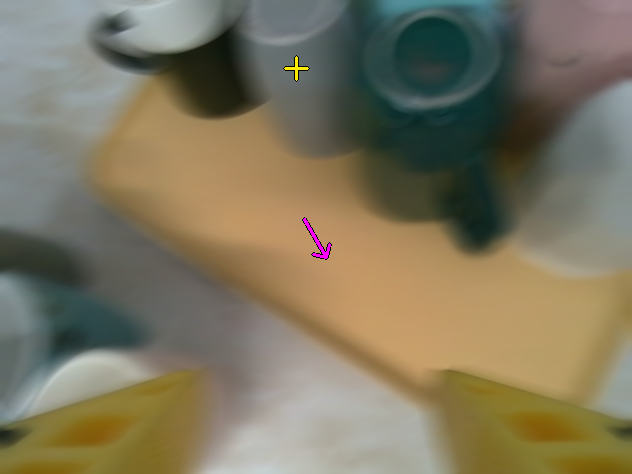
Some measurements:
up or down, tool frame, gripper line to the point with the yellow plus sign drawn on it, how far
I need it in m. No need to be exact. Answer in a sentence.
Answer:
Nudge it 0.07 meters up.
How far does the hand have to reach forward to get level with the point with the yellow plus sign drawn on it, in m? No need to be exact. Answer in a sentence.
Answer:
I'd say 0.15 meters.
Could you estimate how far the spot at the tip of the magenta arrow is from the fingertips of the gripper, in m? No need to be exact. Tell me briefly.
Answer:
approx 0.17 meters
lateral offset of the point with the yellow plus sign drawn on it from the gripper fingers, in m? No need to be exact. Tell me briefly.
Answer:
About 0.01 meters to the left, I think.
